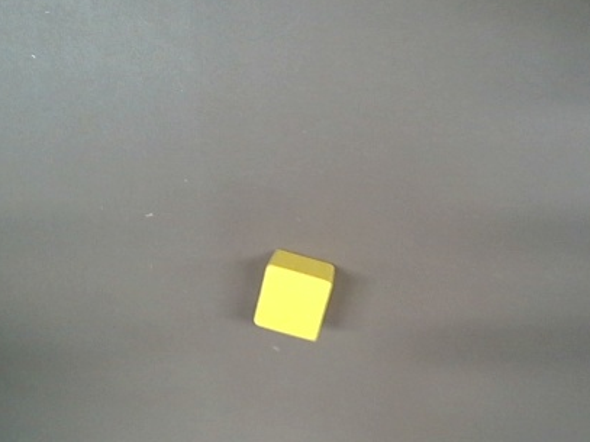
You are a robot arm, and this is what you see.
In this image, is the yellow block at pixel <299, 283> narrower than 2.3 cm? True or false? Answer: False.
